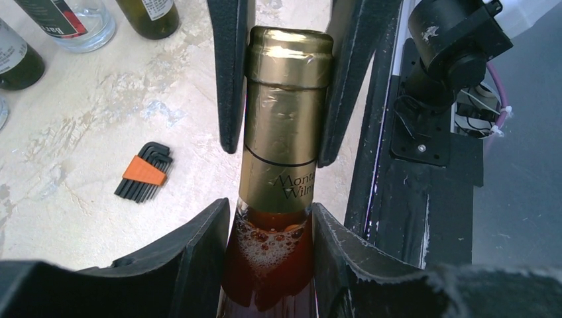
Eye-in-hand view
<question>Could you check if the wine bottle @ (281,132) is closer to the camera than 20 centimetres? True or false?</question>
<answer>True</answer>
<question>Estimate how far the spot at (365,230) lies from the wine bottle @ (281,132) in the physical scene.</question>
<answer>26.3 centimetres</answer>
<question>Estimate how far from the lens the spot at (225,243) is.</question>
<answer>13.3 centimetres</answer>
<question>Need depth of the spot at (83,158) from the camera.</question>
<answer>36.5 centimetres</answer>
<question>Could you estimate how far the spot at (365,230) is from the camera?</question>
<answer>32.4 centimetres</answer>
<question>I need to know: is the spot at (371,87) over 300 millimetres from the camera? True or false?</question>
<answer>True</answer>
